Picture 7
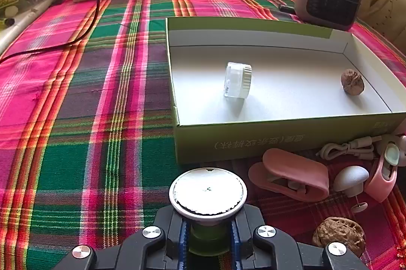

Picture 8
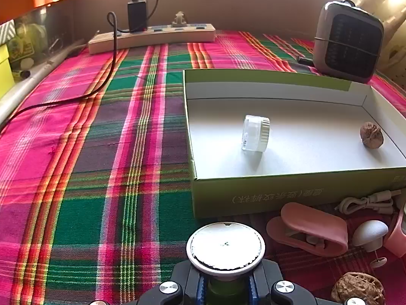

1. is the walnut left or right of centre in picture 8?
Right
